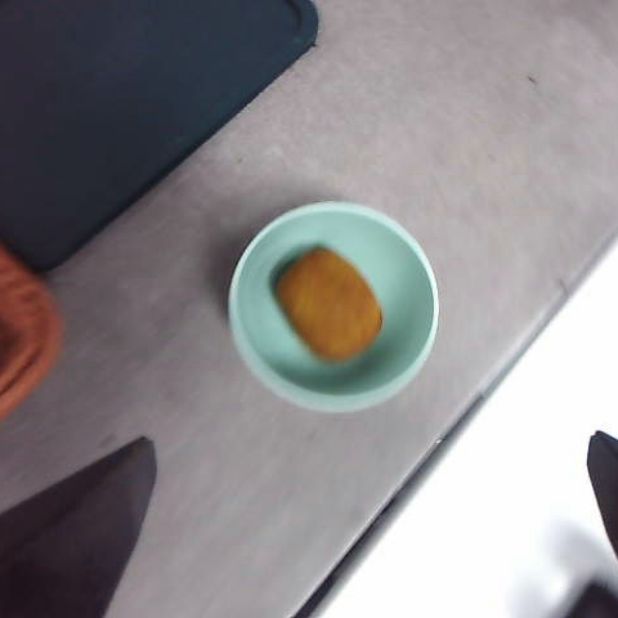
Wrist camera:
The bowl has a depth from the camera of 14.3 in.
The real width of the bowl is roughly 4.8 in.
